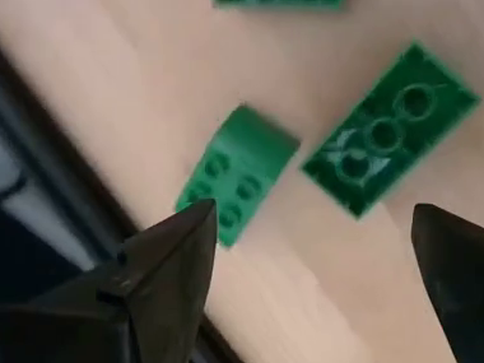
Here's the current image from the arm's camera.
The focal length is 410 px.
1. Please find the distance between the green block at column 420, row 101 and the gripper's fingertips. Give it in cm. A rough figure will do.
6
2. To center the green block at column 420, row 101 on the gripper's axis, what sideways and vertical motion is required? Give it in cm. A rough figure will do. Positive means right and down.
[4, -2]
